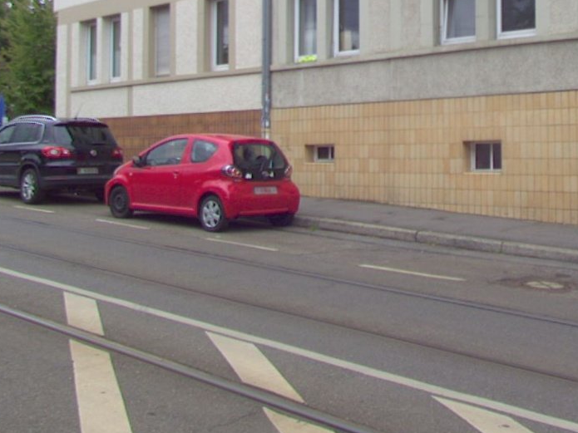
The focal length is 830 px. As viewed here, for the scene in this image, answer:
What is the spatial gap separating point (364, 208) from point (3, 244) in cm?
619

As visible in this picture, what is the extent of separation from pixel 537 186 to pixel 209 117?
848cm

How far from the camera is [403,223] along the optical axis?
42.9 feet

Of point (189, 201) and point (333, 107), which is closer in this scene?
point (189, 201)

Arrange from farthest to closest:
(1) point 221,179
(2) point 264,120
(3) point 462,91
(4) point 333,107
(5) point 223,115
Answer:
(5) point 223,115, (2) point 264,120, (4) point 333,107, (3) point 462,91, (1) point 221,179

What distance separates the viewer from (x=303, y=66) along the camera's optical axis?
53.6 feet

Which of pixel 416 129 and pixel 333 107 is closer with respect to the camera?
pixel 416 129

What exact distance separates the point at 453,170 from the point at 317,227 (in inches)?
97.1

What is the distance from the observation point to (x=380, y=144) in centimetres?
1493

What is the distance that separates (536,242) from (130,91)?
12831mm

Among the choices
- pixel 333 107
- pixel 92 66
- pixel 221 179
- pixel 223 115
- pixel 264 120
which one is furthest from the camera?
pixel 92 66

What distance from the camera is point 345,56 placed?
1584 centimetres

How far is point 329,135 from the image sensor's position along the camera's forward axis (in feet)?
52.0

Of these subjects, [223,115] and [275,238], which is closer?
[275,238]

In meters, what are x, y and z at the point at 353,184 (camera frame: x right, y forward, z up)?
(1.21, 15.49, 0.58)

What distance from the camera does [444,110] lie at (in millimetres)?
13761

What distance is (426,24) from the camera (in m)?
14.0

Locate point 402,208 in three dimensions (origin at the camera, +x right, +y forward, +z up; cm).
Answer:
(200, 1454, 13)

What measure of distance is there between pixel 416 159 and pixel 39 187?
7089mm

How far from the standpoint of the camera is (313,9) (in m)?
17.0

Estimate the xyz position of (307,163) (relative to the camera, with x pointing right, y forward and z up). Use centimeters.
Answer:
(38, 1648, 103)

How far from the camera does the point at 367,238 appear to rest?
12567mm

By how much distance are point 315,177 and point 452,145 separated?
3.40 metres
